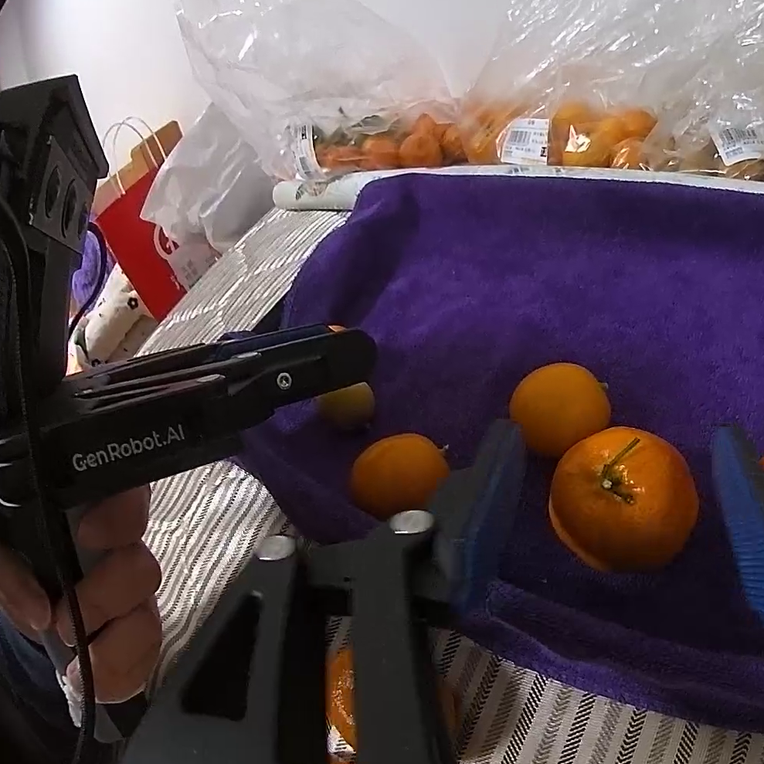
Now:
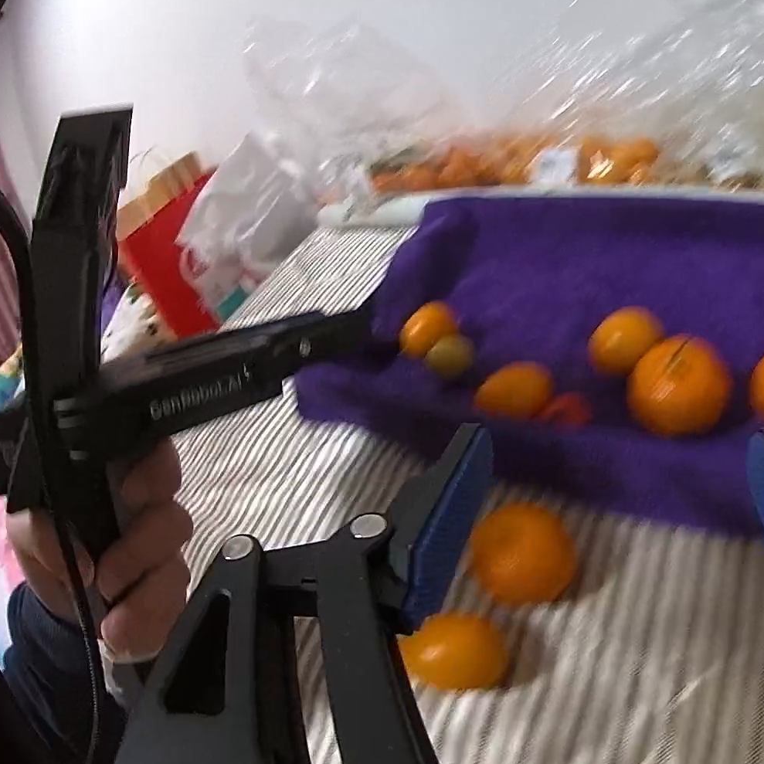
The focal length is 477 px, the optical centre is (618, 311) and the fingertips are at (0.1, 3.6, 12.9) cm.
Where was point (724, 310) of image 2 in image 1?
[721, 349]
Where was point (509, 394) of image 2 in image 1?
[393, 473]
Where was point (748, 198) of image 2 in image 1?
out of view
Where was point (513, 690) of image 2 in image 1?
out of view
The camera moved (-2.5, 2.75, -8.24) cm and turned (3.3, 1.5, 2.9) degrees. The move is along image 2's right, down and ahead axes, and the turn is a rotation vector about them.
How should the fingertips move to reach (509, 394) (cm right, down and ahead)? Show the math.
Same point in image 1: (393, 473)
Lens distortion: too large to triangulate
Depth by eye ≈ 21.4 cm
Right of the camera = (x − centre x) × depth ÷ focal length = (509 − 618) × 21.4 ÷ 477 = -4.9 cm
Down from the camera = (y − centre y) × depth ÷ focal length = (394 − 311) × 21.4 ÷ 477 = 3.7 cm
Offset = (right, down, depth) − fingertips = (-4.9, 3.7, 21.4) − (0.1, 3.6, 12.9) = (-5.0, 0.1, 8.5) cm
Would the fingertips close on that exact spot? no
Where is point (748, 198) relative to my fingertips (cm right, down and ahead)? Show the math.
Same point in image 1: out of view, so can't triangulate
Depth by eye ≈ 32.0 cm
Right of the camera ≈ 9.1 cm
Down from the camera ≈ -7.9 cm
Offset = (right, down, depth) − fingertips = (9.1, -7.9, 32.0) − (0.1, 3.6, 12.9) = (9.0, -11.5, 19.1) cm
Would the fingertips close on that exact spot? no
